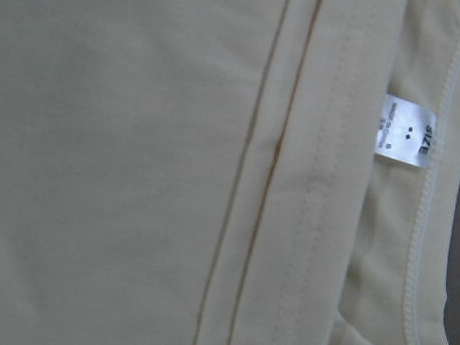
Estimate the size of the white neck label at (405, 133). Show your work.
Real span: about 2.1 cm
Opposite edges: (399, 160), (413, 103)
Span in pixels = sqrt((413 - 399)^2 + (160 - 103)^2) = 59 px
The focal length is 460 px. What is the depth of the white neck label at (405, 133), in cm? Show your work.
Depth = focal length * real span / span in pixels = 460 * 2.1 / 59 = 16.4 cm
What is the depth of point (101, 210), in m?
0.147
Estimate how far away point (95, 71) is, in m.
0.146
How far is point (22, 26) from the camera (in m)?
0.141
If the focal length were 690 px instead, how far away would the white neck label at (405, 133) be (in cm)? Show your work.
Depth = focal length * real span / span in pixels = 690 * 2.1 / 59 = 24.6 cm
